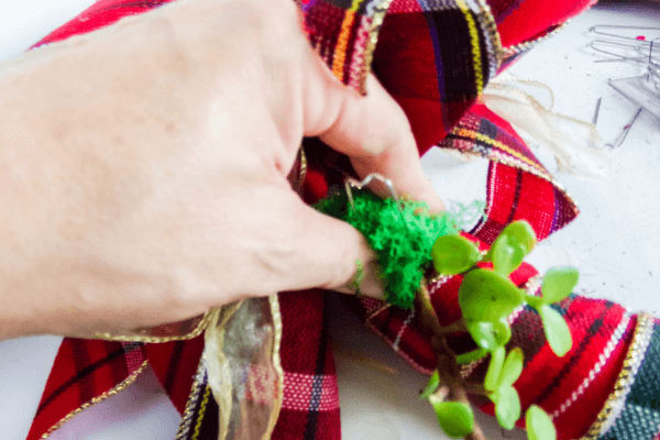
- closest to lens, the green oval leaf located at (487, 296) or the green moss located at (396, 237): The green oval leaf
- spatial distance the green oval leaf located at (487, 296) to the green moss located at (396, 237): 4 cm
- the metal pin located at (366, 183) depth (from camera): 18 cm
